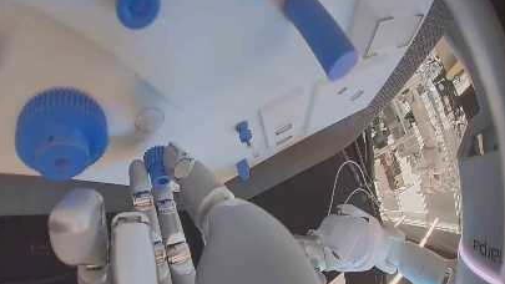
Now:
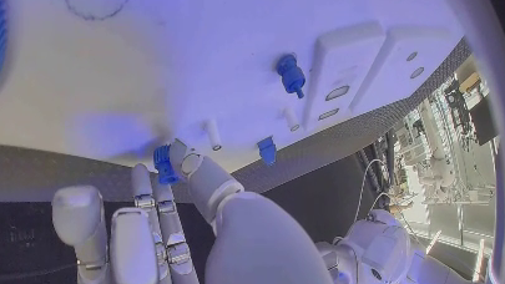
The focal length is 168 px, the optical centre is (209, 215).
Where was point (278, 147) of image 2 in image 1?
[250, 165]
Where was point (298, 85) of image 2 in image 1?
[248, 139]
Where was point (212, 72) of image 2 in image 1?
[199, 139]
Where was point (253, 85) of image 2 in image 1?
[224, 138]
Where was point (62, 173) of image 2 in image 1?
[106, 193]
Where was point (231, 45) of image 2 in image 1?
[208, 127]
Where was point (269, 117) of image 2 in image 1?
[239, 150]
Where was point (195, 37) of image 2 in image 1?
[190, 129]
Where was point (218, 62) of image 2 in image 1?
[202, 135]
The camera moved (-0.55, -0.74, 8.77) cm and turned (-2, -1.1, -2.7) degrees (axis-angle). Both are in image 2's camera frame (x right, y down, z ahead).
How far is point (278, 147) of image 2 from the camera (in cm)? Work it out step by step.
Match in image 1: (250, 165)
Lens distortion: too large to triangulate
Estimated depth ~ 23.1 cm
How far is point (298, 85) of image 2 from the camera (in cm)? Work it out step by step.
Match in image 1: (248, 139)
Lens distortion: too large to triangulate
Estimated depth ~ 8.2 cm
